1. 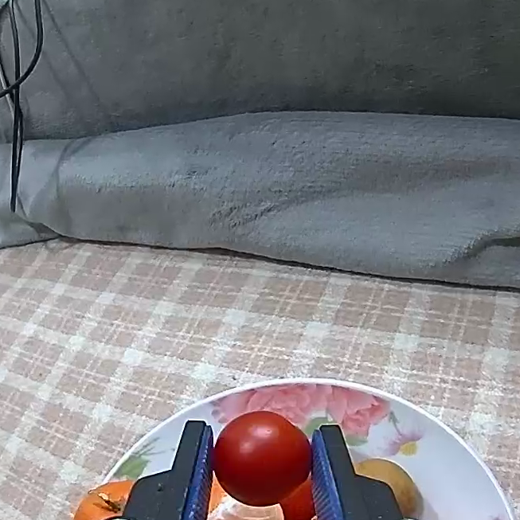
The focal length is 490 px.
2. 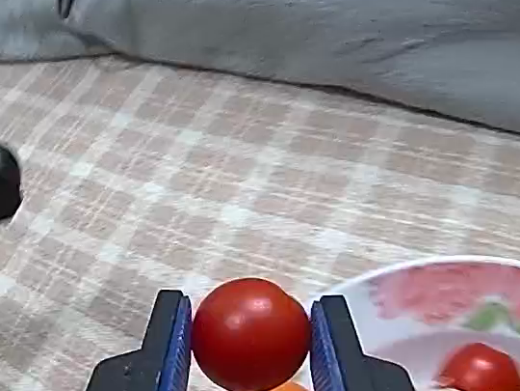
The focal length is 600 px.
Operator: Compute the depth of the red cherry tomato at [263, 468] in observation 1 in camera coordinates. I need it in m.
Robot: 0.118
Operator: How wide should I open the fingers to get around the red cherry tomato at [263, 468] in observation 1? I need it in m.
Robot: 0.025
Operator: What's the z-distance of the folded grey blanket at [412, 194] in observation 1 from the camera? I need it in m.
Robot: 0.249
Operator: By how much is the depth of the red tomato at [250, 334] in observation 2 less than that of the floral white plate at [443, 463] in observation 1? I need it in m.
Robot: 0.054
